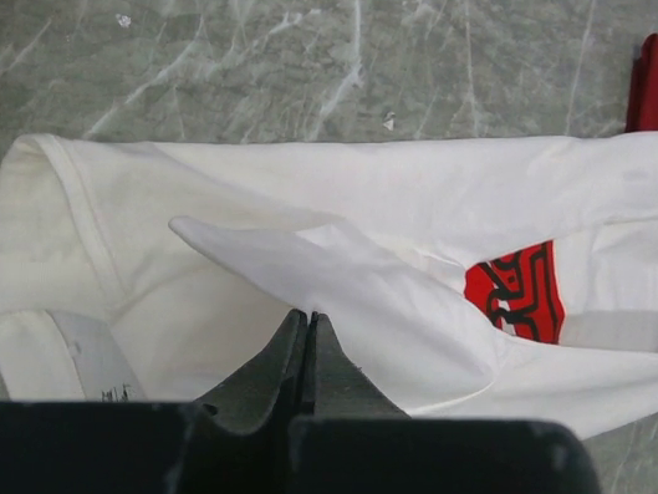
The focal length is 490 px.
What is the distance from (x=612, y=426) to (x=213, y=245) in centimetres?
37.3

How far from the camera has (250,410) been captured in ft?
0.245

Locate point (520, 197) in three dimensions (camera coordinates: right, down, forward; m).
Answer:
(0.162, -0.042, 0.411)

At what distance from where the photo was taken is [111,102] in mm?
250

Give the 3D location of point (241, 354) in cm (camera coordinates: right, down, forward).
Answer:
(-5.0, 6.1, 27.7)

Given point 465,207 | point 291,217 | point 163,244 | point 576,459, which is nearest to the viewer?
point 576,459

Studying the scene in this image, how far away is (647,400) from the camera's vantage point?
1.334 ft

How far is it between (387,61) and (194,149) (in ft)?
0.516

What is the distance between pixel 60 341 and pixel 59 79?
127 mm

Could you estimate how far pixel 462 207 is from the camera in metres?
0.375

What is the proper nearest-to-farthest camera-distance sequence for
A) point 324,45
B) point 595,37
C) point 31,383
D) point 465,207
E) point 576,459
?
point 576,459 → point 31,383 → point 324,45 → point 465,207 → point 595,37

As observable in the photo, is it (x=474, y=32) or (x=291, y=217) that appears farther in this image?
(x=474, y=32)

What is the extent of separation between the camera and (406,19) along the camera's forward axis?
1.163 ft

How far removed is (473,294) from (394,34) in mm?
203

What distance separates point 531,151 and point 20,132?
37.2 cm

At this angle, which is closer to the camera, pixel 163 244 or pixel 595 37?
pixel 163 244

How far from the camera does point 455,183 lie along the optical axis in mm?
369

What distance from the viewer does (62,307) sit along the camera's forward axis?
0.767 feet

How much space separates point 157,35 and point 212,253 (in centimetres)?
12.8

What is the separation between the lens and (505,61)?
1.353 feet

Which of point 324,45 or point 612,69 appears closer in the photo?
point 324,45

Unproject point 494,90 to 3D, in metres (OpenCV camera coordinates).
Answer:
(0.137, -0.129, 0.405)

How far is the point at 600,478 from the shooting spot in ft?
1.609
